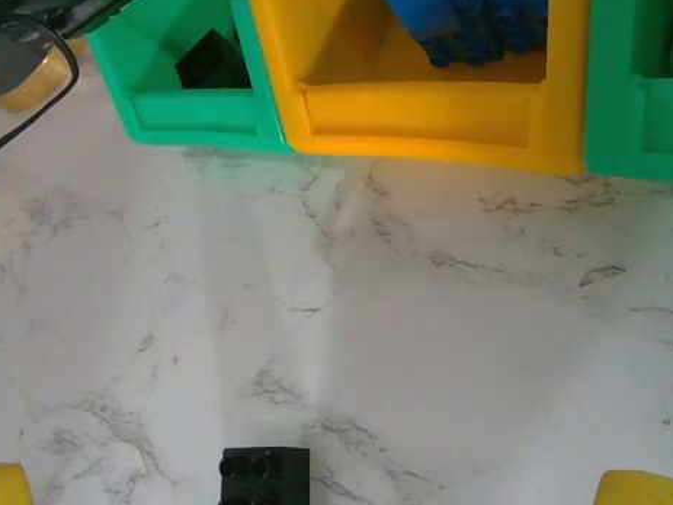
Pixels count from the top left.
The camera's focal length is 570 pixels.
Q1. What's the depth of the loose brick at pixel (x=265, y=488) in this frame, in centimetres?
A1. 21 centimetres

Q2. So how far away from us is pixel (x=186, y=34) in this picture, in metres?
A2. 0.33 metres

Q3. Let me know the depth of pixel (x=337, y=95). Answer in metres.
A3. 0.22 metres

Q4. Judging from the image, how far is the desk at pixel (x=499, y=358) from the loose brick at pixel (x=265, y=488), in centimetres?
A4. 10 centimetres

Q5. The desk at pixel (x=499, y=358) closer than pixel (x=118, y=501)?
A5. yes

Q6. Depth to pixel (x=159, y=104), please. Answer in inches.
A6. 11 inches

